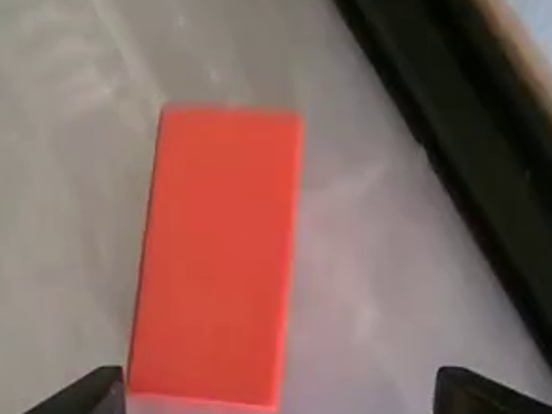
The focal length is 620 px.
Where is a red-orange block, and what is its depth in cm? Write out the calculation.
Location: (216, 258)
Edge pixels: (202, 402), (229, 108)
Apparent span = √((229 - 202)² + (402 - 108)²) = 295 px
True span ≈ 5.7 cm
Depth = focal length × true span / apparent span = 620 × 5.7 / 295 = 12.0 cm
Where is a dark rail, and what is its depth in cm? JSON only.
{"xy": [500, 184], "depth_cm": 12.3}
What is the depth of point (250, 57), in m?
0.139
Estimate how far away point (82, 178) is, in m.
0.136
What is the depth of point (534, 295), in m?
0.123
